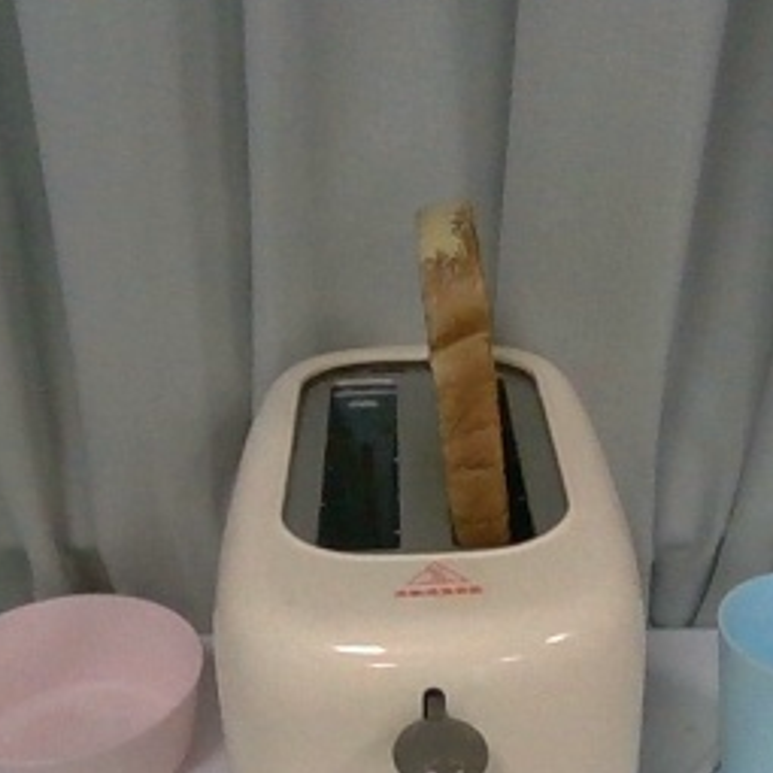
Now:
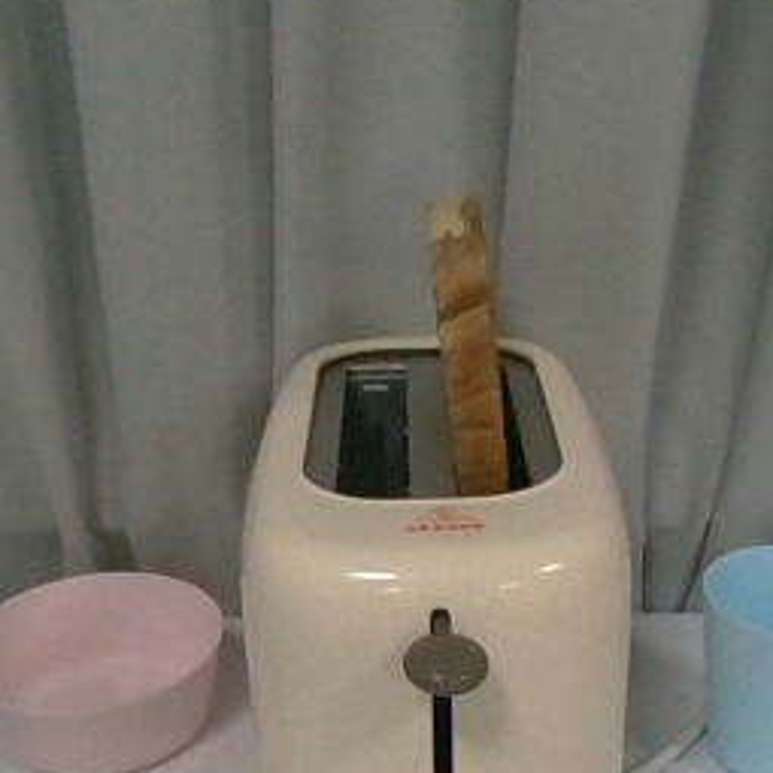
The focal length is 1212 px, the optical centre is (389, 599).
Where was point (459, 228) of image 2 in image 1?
[453, 247]
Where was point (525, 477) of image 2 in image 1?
[527, 518]
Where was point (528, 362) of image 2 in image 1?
[529, 376]
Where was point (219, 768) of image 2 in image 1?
out of view
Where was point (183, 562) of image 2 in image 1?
[160, 581]
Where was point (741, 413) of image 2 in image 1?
[758, 424]
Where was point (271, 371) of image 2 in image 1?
[250, 382]
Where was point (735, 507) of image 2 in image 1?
[751, 519]
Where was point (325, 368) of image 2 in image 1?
[308, 384]
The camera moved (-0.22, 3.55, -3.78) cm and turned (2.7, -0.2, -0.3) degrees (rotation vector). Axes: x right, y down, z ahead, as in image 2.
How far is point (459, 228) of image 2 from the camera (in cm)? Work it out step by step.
Match in image 1: (453, 247)
Lens distortion: small
With the camera's turn undone = (453, 247) rotated by (-2.7, 0.2, 0.3) degrees = (458, 308)
Disparity in y = 308 - 228 = 80 px
Pixels from centre = 308 - 599 = -291 px
Depth = (focal length * move down - pixels from centre * move ahead) / disparity = (1212 * 3.55 - (-291) * (-3.78)) / 80 = (4302.6 - 1099.98) / 80 = 3202.62 / 80 = 40.0 cm
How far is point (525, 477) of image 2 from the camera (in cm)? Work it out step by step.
Match in image 1: (527, 518)
Lens distortion: small
With the camera's turn undone = (527, 518) rotated by (-2.7, 0.2, 0.3) degrees = (531, 576)
Disparity in y = 576 - 477 = 99 px
Pixels from centre = 576 - 599 = -23 px
Depth = (focal length * move down - pixels from centre * move ahead) / disparity = (1212 * 3.55 - (-23) * (-3.78)) / 99 = (4302.6 - 86.94) / 99 = 4215.66 / 99 = 42.6 cm
